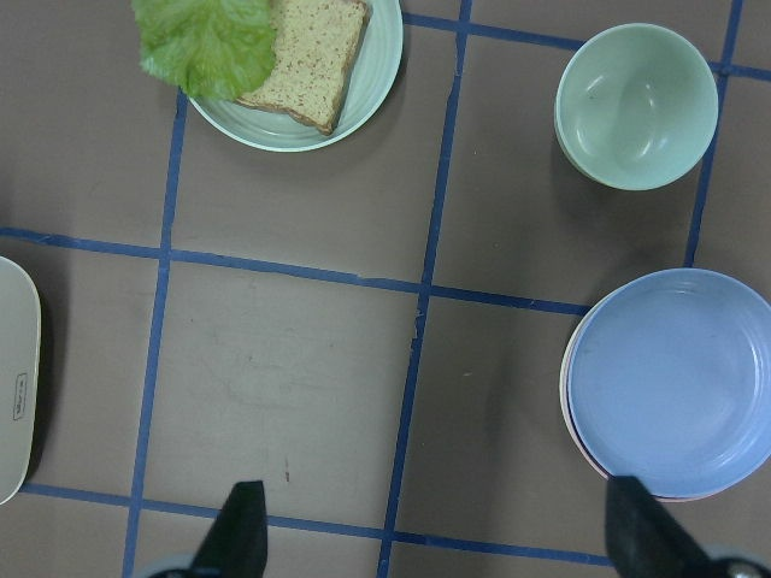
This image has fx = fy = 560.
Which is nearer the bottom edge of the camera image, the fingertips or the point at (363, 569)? the point at (363, 569)
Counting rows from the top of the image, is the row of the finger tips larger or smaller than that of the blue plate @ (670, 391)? larger
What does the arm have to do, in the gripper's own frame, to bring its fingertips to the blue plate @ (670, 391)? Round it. right by 10 in; down by 3 in; forward by 14 in
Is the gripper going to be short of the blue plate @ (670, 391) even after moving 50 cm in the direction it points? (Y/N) N
